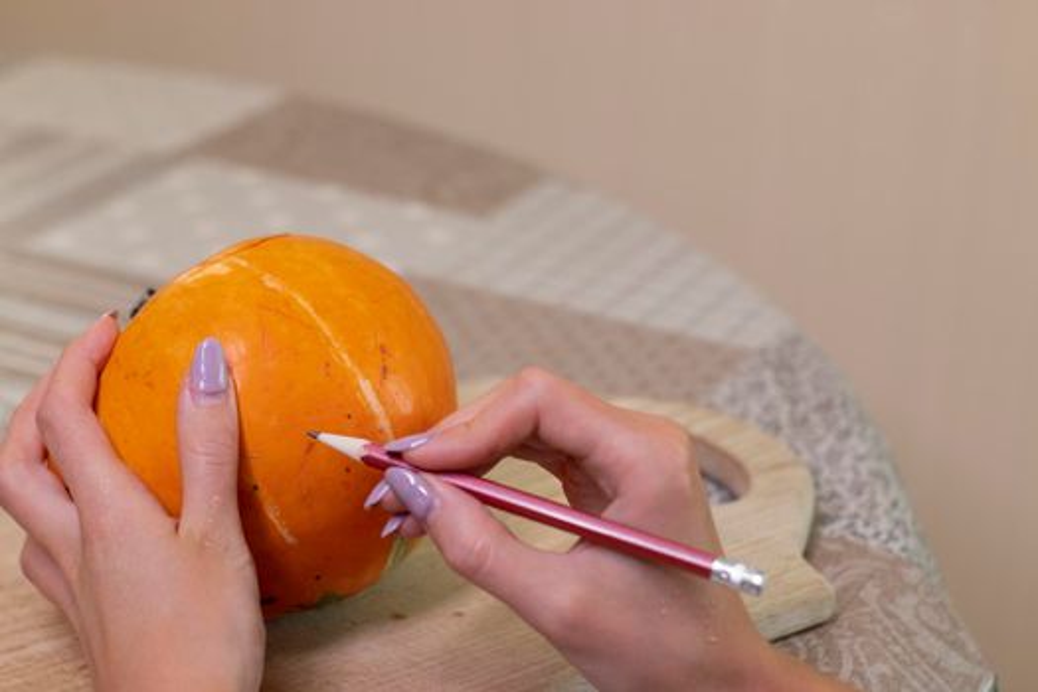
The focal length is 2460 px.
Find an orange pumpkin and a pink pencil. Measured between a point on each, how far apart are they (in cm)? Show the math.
Orange pumpkin: at (287, 390), depth ≈ 92.2 cm
Pink pencil: at (566, 517), depth ≈ 84.4 cm
Offset across the image ≈ 11.1 cm
Depth offset = 92.2 - 84.4 = 7.8 cm
Total distance = √(offset across the image² + depth offset²) = √(11.1² + 7.8²) = 13.6 cm
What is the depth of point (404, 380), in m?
0.938
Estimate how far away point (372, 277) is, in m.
0.967
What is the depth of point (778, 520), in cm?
107.6
